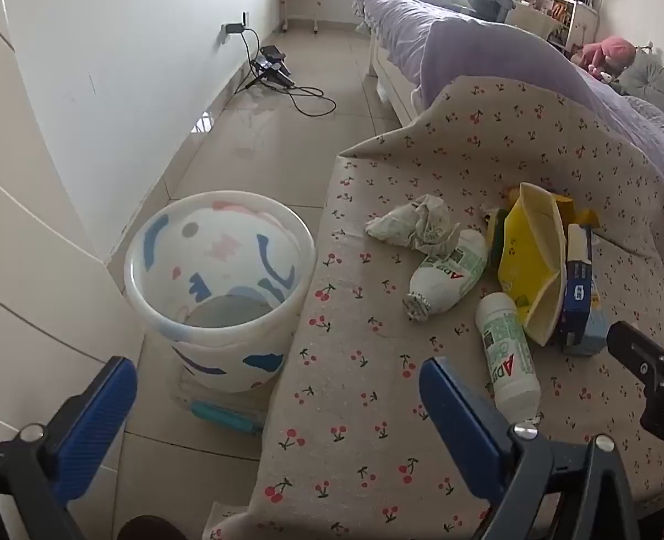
Question: Give me the depth of point [324, 412].
Answer: Approx. 0.217 m

Question: From where this photo was taken, how far away is point [404, 493]?
Answer: Approx. 0.185 m

Question: Quick one: depth of point [539, 322]?
Answer: Approx. 0.251 m

Question: Point [191, 43] vs point [454, 140]: is the first one farther from the camera?
Answer: Yes

Question: How distant is point [184, 68] from point [324, 412]?
Answer: Approx. 0.972 m

Question: Let me know the depth of point [38, 173].
Answer: Approx. 0.243 m

Question: Please tell me the depth of point [184, 68] as seen from the camera.
Answer: Approx. 0.781 m

